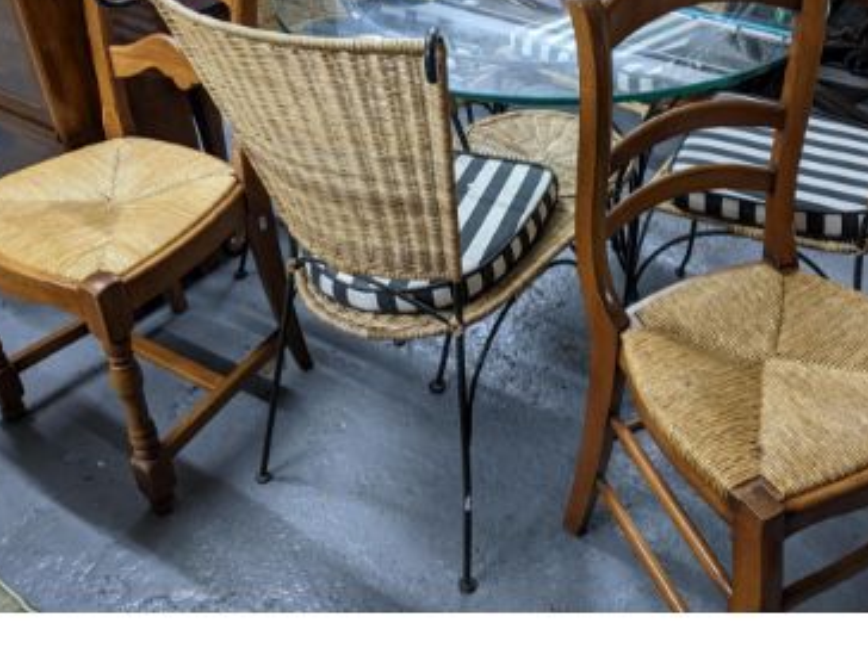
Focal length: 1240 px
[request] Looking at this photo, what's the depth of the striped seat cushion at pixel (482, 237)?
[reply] 6.3 feet
